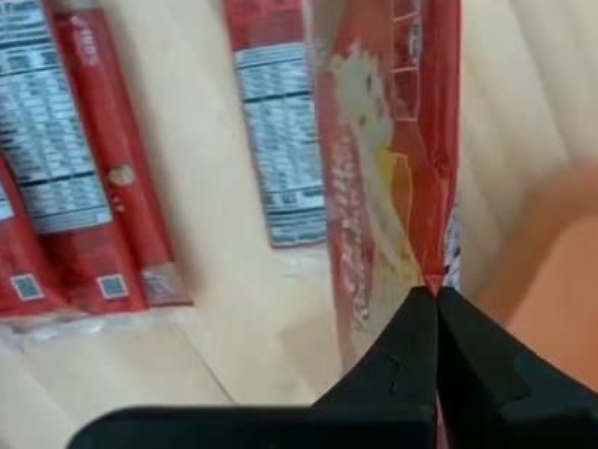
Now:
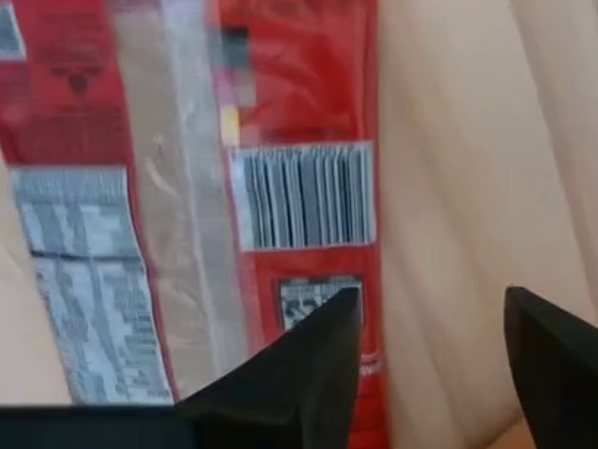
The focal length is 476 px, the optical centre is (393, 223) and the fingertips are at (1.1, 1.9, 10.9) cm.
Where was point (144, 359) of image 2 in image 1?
[312, 154]
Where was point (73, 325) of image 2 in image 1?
[269, 141]
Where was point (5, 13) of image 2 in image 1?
out of view
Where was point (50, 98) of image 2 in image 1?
[264, 8]
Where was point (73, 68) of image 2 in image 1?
out of view
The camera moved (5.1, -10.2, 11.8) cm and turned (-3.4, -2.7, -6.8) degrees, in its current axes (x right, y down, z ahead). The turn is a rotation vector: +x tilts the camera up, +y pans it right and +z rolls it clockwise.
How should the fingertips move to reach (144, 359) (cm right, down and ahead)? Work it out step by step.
Match in image 1: (312, 154)
Lens distortion: small
Corrected for the turn = (312, 154) rotated by (3.4, 2.7, 6.8) degrees = (345, 118)
Parallax in y = 118 - 359 = -241 px
Pixels from centre = 118 - 223 = -105 px
Depth = (focal length · move down - pixels from centre · move ahead) / parallax = (476 · (-10.2) - (-105) · 11.8) / (-241) = (-4855.2 - (-1239)) / (-241) = -3616.2 / (-241) = 15.0 cm
Right of the camera = (x - centre x) · depth / focal length = (144 - 393) · 15.0 / 476 = -7.8 cm
Down from the camera = (y - centre y) · depth / focal length = (359 - 223) · 15.0 / 476 = 4.3 cm
Offset = (right, down, depth) - fingertips = (-7.8, 4.3, 15.0) - (1.1, 1.9, 10.9) = (-8.9, 2.4, 4.1) cm
Between the fingers? no
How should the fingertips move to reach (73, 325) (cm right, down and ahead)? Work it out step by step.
Match in image 1: (269, 141)
Lens distortion: small
Corrected for the turn = (269, 141) rotated by (3.4, 2.7, 6.8) degrees = (303, 100)
Parallax in x = 303 - 73 = 230 px
Pixels from centre = 303 - 393 = -90 px
Depth = (focal length · move right - pixels from centre · move ahead) / parallax = (476 · 5.1 - (-90) · 11.8) / 230 = (2427.6 - (-1062)) / 230 = 3489.6 / 230 = 15.2 cm
Right of the camera = (x - centre x) · depth / focal length = (73 - 393) · 15.2 / 476 = -10.2 cm
Down from the camera = (y - centre y) · depth / focal length = (325 - 223) · 15.2 / 476 = 3.3 cm
Offset = (right, down, depth) - fingertips = (-10.2, 3.3, 15.2) - (1.1, 1.9, 10.9) = (-11.3, 1.4, 4.3) cm
Between the fingers? no
